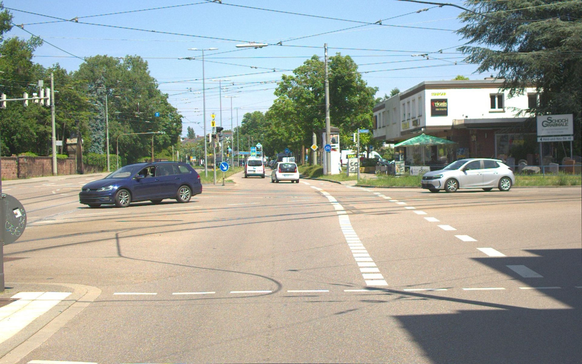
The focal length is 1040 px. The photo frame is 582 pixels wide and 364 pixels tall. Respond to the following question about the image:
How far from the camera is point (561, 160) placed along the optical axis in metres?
61.3

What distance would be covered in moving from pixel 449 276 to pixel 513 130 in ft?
183

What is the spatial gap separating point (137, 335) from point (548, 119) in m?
57.3

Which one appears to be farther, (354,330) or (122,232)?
(122,232)

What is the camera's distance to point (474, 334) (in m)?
9.14

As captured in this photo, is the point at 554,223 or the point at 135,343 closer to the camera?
the point at 135,343

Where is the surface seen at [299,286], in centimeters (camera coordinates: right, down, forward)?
(12, 130, 1257)

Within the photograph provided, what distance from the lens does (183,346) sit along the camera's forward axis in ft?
28.5

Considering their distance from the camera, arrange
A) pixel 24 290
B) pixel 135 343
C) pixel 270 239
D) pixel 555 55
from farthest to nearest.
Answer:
pixel 555 55
pixel 270 239
pixel 24 290
pixel 135 343

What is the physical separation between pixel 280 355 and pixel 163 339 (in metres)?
1.32

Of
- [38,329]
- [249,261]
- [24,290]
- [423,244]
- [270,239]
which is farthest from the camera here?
[270,239]

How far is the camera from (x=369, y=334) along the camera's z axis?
9.18 meters

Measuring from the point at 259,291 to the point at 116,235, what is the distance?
9.47 m

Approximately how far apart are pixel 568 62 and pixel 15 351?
5678 cm

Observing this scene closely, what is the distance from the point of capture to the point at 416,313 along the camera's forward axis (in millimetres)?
10224

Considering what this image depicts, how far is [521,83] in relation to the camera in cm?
6371

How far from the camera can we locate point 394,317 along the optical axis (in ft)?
33.2

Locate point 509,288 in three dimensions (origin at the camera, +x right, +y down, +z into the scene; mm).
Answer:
(2572, 1274, 12133)

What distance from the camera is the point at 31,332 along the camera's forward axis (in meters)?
9.33

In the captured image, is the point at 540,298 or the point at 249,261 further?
the point at 249,261

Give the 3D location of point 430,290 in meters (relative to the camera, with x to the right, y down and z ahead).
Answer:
(1.65, 1.29, 12.07)

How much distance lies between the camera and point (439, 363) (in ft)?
26.0

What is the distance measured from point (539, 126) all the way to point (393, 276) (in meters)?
56.1
